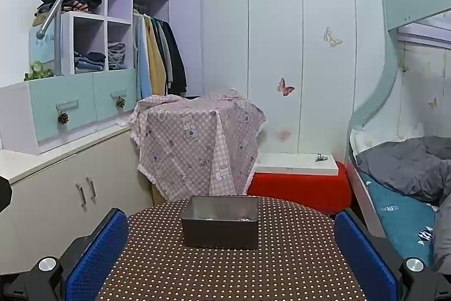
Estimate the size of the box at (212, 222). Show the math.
Actual size ≈ 13.6 cm
Endpoints: (181, 222), (257, 222)
Size in pixels = 257 − 181 = 76 px
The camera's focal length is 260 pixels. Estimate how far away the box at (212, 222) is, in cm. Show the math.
Depth = focal length × actual size / size in pixels = 260 × 13.6 / 76 = 46.5 cm
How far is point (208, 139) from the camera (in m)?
1.236
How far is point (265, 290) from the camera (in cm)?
35.2
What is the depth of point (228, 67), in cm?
185.2
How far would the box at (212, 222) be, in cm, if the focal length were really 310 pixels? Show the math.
Depth = focal length × actual size / size in pixels = 310 × 13.6 / 76 = 55.5 cm
